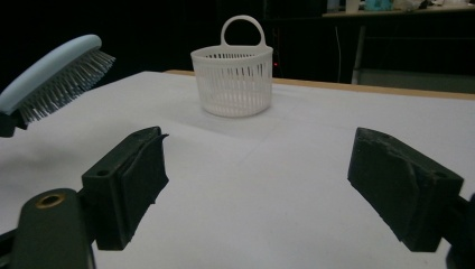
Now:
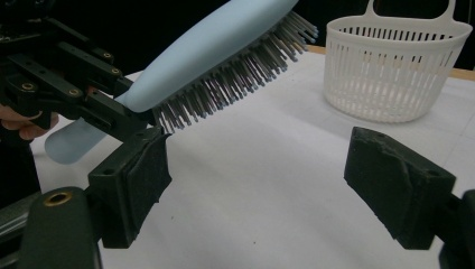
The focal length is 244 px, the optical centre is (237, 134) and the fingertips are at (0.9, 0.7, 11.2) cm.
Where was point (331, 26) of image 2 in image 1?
[195, 54]
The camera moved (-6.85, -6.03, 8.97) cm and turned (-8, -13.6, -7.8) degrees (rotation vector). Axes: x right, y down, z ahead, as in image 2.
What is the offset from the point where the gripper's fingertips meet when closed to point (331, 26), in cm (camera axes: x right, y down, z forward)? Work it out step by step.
Same point in image 1: (195, 54)
Lens distortion: small
Without the rotation = (195, 54) rotated by (8, 13.6, 7.8) degrees = (267, 14)
Shift in x = 267 − 331 = -64 px
Pixels from centre = 267 − 237 = 30 px
Depth = (focal length × move right − pixels from centre × move ahead) ÷ shift = (244 × (-6.85) − 30 × 8.97) ÷ (-64) = (-1671.4 − 269.1) ÷ (-64) = -1940.5 ÷ (-64) = 30.3 cm
Right of the camera ≈ 11.8 cm
Down from the camera ≈ -13.5 cm
From the fingertips = (right, down, depth) − fingertips = (11.8, -13.5, 30.3) − (0.9, 0.7, 11.2) = (10.9, -14.2, 19.1) cm
Would the fingertips close on that exact spot? no
